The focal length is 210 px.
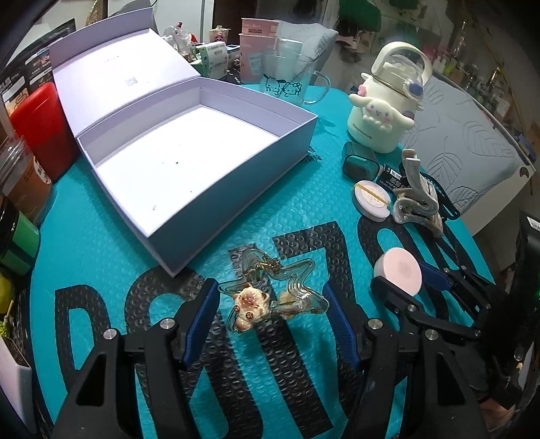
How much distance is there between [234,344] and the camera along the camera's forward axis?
13.2cm

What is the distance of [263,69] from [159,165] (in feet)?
0.676

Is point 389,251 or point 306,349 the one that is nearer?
point 306,349

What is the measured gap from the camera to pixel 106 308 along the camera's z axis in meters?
0.126

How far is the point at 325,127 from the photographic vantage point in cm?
31.3

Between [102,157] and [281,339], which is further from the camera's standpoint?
[102,157]

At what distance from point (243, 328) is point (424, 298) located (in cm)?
19.5

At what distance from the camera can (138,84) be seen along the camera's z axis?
0.205 metres

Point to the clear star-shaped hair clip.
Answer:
(273,293)

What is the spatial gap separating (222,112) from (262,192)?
0.187 m

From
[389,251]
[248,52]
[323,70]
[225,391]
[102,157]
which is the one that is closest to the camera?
[225,391]

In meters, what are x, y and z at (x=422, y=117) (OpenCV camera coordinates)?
(0.383, -0.278, 0.355)

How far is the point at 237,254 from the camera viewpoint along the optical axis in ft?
0.563

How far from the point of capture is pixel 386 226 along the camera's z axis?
0.212 m

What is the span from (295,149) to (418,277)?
18.3 centimetres

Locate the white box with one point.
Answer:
(235, 162)

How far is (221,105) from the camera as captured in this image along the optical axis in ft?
0.938

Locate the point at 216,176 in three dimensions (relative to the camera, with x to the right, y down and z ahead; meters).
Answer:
(-0.056, -0.057, 0.215)

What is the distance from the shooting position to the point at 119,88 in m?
0.190
